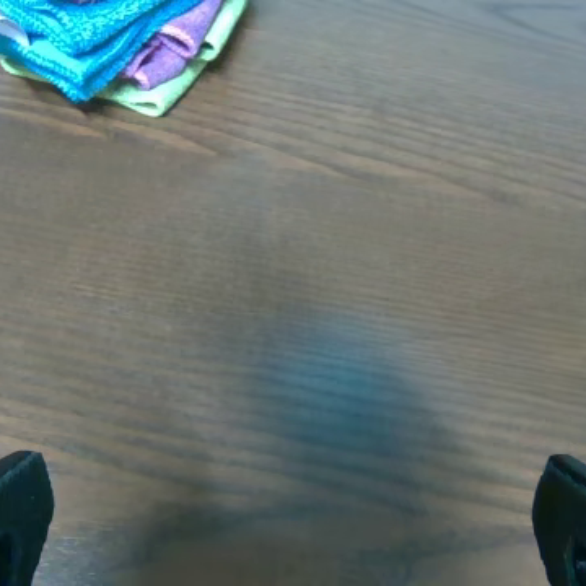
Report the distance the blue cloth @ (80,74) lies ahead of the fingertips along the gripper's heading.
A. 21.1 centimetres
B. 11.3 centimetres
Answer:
A
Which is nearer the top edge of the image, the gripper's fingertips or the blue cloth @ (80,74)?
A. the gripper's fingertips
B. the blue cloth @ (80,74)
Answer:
B
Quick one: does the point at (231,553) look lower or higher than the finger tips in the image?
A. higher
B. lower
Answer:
B
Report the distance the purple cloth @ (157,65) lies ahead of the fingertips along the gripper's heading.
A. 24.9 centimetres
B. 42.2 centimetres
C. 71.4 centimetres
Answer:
A
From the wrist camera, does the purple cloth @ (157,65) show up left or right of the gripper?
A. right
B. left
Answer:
B
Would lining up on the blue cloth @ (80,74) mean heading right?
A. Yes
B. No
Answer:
B
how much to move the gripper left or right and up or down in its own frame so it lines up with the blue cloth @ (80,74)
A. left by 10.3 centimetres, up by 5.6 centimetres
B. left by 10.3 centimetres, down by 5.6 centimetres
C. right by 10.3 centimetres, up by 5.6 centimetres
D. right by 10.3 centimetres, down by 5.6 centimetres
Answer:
A
